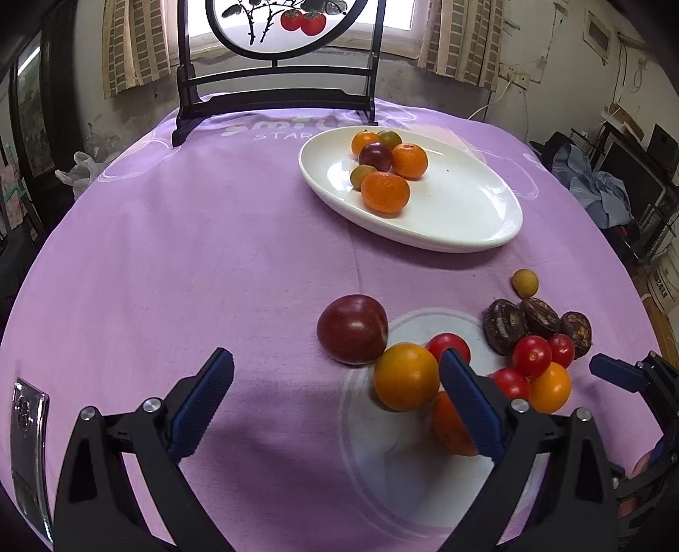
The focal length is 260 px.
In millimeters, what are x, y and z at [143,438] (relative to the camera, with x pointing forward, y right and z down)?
(49, -55, 45)

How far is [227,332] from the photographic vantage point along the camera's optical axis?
16.0 centimetres

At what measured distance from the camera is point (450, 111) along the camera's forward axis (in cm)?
90.1

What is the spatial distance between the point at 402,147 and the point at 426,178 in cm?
5.3

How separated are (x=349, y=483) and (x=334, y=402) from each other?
50 millimetres

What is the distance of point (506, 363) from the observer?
0.518 feet

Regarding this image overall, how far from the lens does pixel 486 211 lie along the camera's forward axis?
0.861 feet

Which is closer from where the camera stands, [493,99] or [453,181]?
[453,181]

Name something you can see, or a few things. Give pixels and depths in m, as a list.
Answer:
- dark red plum (352,329): 0.134 m
- orange tomato (405,376): 0.122 m
- white oval plate (467,221): 0.247 m

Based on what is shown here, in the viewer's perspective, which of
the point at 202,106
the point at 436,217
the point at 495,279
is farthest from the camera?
the point at 202,106

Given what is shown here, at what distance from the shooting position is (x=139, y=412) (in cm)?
5.9

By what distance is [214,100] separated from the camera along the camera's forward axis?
0.37 metres

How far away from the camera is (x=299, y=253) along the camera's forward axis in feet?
0.68

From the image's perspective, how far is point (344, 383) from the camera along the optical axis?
0.15 meters

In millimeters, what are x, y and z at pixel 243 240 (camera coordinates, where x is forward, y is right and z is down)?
(210, -78, -33)

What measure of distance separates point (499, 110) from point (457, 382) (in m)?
1.33

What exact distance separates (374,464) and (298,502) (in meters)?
0.05

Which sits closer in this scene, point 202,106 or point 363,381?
point 363,381
